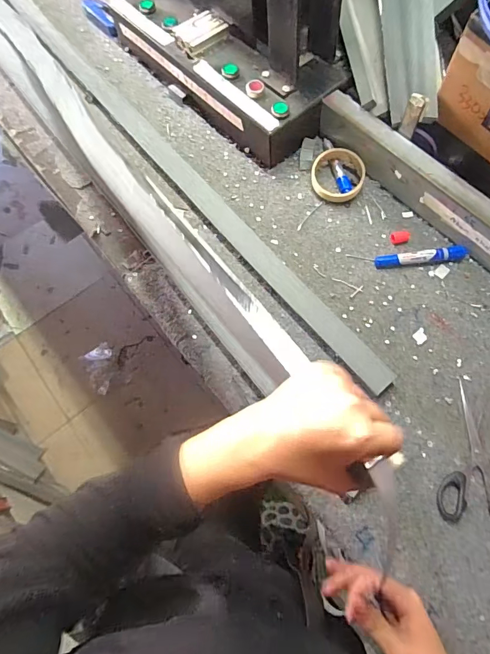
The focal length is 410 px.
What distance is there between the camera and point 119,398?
1.54 meters

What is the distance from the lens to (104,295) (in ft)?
5.37

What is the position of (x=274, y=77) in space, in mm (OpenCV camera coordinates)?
(50, -413, 626)

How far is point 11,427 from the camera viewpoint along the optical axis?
1306 millimetres

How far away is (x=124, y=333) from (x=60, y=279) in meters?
0.43

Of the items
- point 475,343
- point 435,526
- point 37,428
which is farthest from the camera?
point 37,428

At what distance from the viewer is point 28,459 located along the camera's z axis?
1.28 metres

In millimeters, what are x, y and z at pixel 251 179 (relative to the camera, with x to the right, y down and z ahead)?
(12, -253, 673)

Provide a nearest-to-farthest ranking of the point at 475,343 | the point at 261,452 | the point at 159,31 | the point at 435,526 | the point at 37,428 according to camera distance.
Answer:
the point at 261,452
the point at 435,526
the point at 475,343
the point at 159,31
the point at 37,428

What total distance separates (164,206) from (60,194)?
31.7 cm

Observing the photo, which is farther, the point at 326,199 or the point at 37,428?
the point at 37,428

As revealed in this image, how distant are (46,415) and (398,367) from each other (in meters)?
1.36

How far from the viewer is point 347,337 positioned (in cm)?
55.4

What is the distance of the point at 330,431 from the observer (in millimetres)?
292

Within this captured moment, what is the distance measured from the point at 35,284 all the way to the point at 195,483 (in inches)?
66.46

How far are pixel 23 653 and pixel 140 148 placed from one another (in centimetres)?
67.2

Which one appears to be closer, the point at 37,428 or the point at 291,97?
the point at 291,97

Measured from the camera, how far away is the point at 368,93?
58.9cm

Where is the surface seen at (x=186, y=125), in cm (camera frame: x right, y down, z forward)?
(-10.6, -37.1, 72.1)

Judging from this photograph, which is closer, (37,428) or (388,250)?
(388,250)

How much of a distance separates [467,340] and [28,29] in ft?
3.21

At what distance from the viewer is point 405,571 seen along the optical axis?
0.48 metres

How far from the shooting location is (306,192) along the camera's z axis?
0.66 meters
